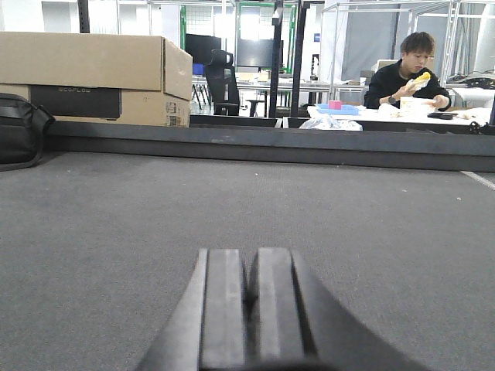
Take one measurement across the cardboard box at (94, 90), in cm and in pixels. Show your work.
Actual size ≈ 21.9 cm
Endpoints: (93, 122), (96, 34)
Apparent size = √((96 − 93)² + (122 − 34)²) = 88 px
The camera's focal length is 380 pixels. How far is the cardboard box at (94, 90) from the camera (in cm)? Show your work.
Distance = focal length × actual size ÷ apparent size = 380 × 21.9 ÷ 88 = 94.6 cm
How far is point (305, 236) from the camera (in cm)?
55.5
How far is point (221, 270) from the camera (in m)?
0.097
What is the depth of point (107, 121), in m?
1.002
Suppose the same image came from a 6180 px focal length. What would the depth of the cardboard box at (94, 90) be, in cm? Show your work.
Distance = focal length × actual size ÷ apparent size = 6180 × 21.9 ÷ 88 = 1538.0 cm
